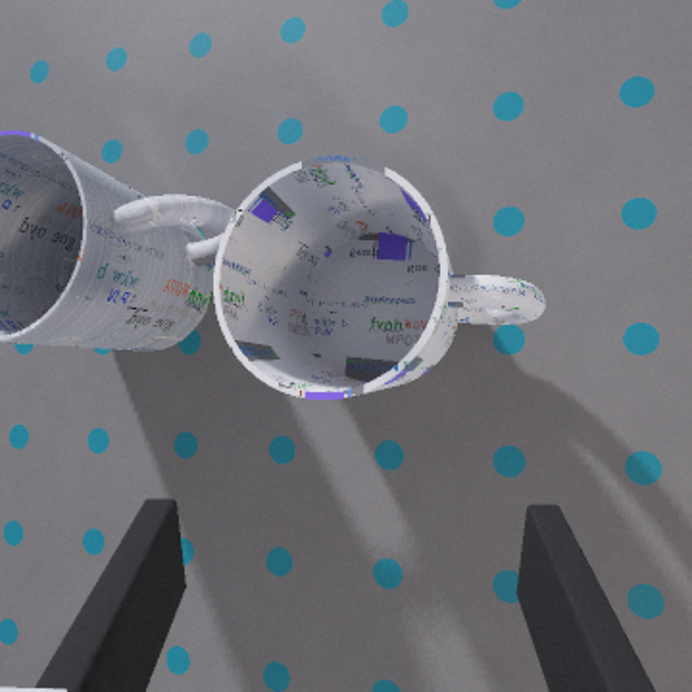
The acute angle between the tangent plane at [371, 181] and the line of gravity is 3°.
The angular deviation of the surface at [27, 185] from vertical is 2°.
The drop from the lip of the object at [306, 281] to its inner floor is 6.8cm.
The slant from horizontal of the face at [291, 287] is 87°.
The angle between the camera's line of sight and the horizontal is 73°.
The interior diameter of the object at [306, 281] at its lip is 6.9cm.
